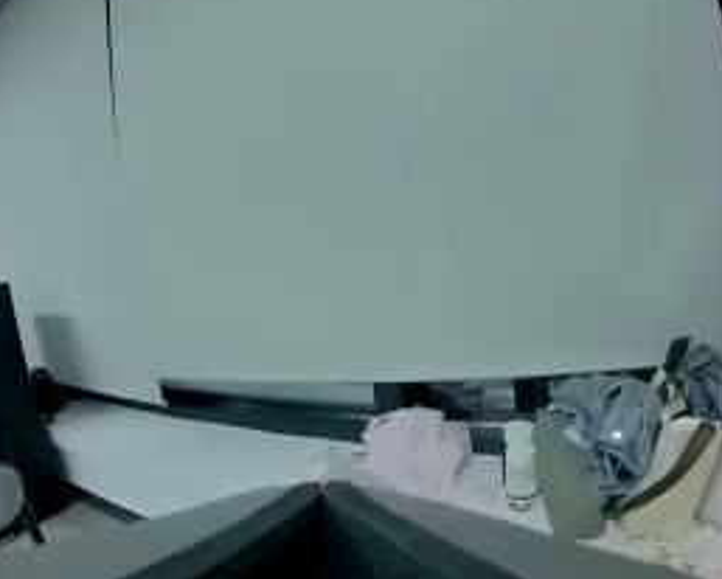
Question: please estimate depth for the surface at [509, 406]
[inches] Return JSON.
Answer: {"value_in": 44.4}

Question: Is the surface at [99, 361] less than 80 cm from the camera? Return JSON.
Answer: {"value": false}

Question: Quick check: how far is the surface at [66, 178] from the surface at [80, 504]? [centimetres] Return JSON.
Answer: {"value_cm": 131.1}

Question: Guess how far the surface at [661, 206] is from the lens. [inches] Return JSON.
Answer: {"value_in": 27.8}

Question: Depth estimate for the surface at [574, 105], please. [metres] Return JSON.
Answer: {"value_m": 0.726}

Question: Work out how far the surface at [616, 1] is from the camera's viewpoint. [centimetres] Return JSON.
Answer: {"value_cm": 65.1}

